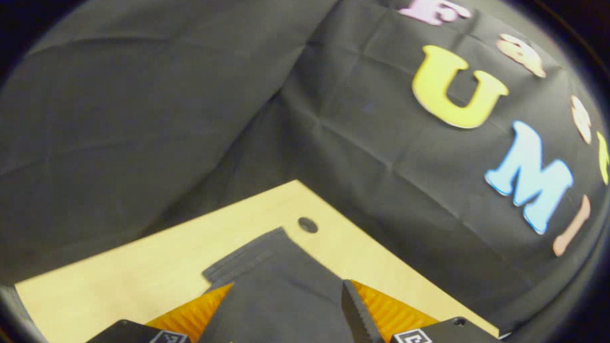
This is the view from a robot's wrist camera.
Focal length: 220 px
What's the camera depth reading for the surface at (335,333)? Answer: 26.9 cm
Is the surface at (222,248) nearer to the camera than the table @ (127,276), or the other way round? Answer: The table @ (127,276)
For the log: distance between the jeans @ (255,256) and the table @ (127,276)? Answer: 24.1 cm
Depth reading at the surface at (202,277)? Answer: 28.2 cm
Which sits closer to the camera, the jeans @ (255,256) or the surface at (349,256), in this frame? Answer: The jeans @ (255,256)
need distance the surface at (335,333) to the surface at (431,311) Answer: 32.6 cm
